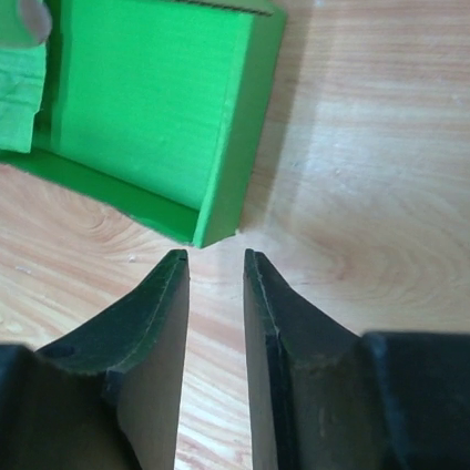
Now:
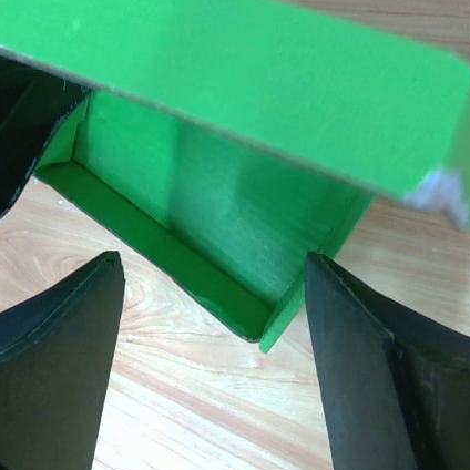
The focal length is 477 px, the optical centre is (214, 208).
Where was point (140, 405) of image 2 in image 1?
hidden
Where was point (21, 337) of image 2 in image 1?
on the gripper
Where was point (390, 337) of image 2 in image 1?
on the gripper
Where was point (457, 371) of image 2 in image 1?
on the gripper
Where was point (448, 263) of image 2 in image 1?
out of view
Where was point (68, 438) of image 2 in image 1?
on the gripper
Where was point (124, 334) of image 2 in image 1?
[127, 253]
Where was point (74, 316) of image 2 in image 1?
on the gripper
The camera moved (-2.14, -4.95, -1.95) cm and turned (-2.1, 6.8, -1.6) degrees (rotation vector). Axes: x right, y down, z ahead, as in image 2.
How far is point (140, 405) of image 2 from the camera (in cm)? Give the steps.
Match in image 1: hidden, so can't triangulate
Estimated depth ~ 23.1 cm
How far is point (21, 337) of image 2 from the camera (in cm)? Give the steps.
Match in image 1: it moves with the camera, so can't triangulate
Estimated depth ~ 8.1 cm
